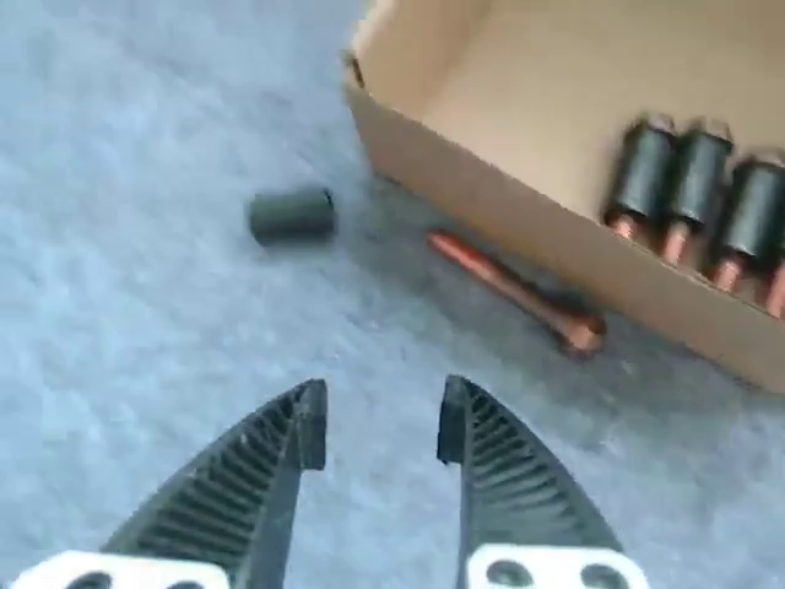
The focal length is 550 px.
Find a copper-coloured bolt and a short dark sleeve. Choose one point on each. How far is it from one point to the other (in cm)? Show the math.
Copper-coloured bolt: at (515, 293), depth ≈ 21.4 cm
Short dark sleeve: at (292, 215), depth ≈ 23.4 cm
Offset in the image plane ≈ 9.6 cm
Depth offset = 23.4 - 21.4 = 2.0 cm
Distance = sqrt(offset in the image plane^2 + depth offset^2) = sqrt(9.6^2 + 2.0^2) = 9.8 cm
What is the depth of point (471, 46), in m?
0.259
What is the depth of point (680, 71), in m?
0.241
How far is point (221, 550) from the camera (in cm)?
7.9
